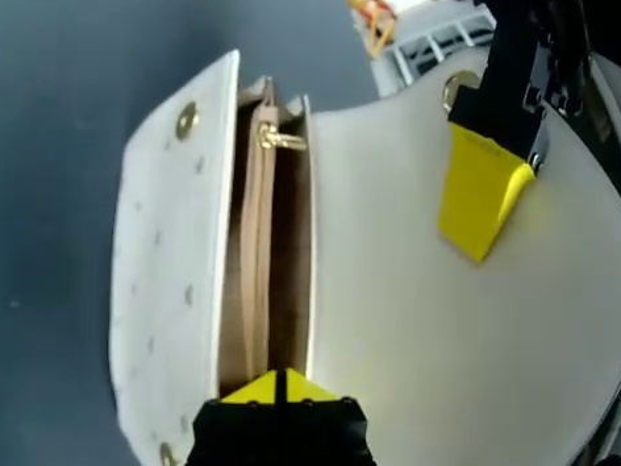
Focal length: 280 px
### Can you tell me which is farther away, pixel (x=144, y=95) or pixel (x=337, y=75)?
pixel (x=337, y=75)

### Pixel (x=191, y=203) is it farther from camera than pixel (x=124, y=104)?
nope

### distance camera pixel (x=42, y=320)
around 10.8 cm

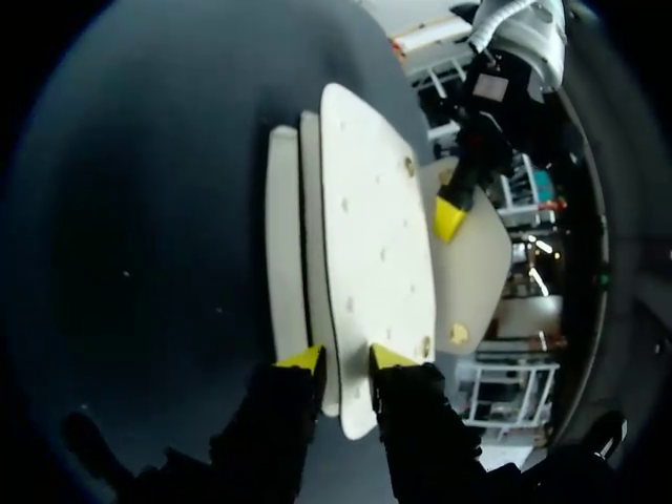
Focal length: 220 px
### Can you tell me which is farther away, pixel (x=383, y=72) or pixel (x=185, y=308)?
pixel (x=383, y=72)

### Pixel (x=419, y=286) is it farther from camera than pixel (x=235, y=311)?
yep

### distance camera pixel (x=185, y=118)
around 8.7 cm

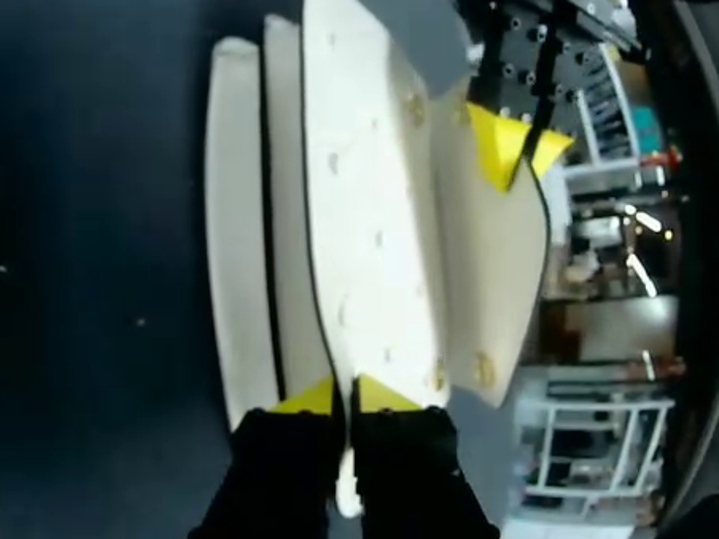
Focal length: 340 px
### Pixel (x=547, y=134) is it farther from camera than pixel (x=123, y=53)?
yep

### distance camera pixel (x=544, y=339)
around 388.9 cm

